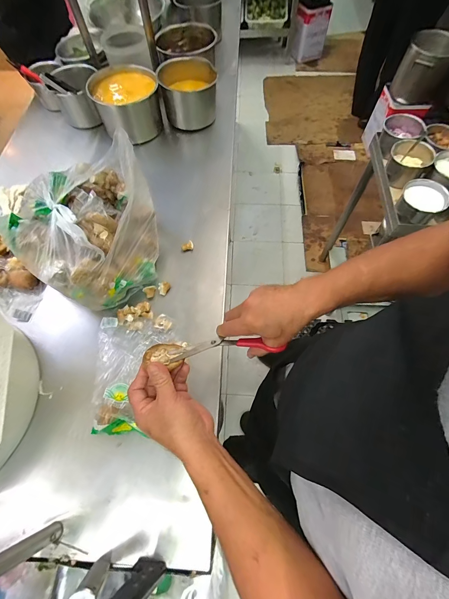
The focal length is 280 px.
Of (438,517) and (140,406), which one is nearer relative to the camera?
(438,517)

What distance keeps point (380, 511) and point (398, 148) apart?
40.24 inches

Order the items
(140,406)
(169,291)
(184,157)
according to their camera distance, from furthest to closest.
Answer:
(184,157) → (169,291) → (140,406)

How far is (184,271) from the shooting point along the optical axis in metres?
0.656

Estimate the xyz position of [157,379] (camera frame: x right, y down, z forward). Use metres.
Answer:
(-0.090, 0.107, 0.369)

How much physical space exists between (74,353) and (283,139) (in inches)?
86.35

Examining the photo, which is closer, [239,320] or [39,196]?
[239,320]

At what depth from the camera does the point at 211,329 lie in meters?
0.603

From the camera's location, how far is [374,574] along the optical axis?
0.579 feet

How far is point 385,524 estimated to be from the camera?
177 mm

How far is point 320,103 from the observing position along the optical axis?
2.208 m

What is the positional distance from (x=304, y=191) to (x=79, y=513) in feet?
6.375

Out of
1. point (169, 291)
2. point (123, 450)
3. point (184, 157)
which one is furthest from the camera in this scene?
point (184, 157)

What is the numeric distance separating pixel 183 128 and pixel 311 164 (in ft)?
4.470

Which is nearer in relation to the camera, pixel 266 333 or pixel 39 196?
pixel 266 333

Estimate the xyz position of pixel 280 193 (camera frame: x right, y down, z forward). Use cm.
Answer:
(37.5, -70.5, 184.9)

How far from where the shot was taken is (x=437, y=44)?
4.841ft

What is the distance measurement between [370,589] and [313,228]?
1.788m

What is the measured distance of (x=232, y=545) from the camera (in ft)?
0.978

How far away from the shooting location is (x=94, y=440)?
50.8 cm

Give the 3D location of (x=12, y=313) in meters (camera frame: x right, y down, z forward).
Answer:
(-0.477, 0.031, 0.622)

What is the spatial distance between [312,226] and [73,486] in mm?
1726

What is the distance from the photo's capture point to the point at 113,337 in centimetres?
55.9
